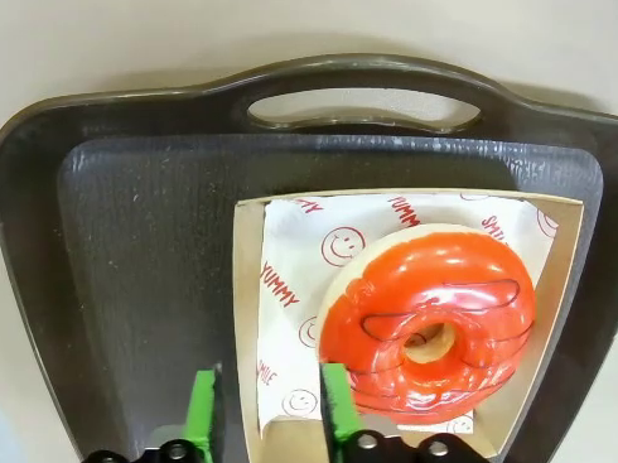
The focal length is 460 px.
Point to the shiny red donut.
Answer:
(431,324)

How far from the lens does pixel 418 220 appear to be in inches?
6.85

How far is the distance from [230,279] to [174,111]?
0.078 m

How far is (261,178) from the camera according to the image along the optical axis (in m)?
0.178

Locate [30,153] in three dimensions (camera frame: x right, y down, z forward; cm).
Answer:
(-10.6, -3.1, 15.1)

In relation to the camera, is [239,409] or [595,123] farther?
[239,409]

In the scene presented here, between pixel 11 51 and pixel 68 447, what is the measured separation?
0.769ft

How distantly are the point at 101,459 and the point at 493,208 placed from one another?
0.162m

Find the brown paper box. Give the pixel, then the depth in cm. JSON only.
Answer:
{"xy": [280, 459], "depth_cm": 21.2}

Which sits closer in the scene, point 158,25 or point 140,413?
point 158,25

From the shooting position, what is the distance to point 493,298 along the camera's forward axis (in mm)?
161

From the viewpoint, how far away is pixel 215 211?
18.2 cm

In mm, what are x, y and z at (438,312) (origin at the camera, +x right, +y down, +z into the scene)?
(47, 29, 160)

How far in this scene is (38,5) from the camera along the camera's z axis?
0.141 metres

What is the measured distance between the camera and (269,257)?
176 millimetres

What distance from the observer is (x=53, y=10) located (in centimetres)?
14.3

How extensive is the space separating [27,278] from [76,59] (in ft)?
0.302

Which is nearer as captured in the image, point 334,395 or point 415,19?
point 334,395

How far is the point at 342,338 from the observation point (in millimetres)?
163
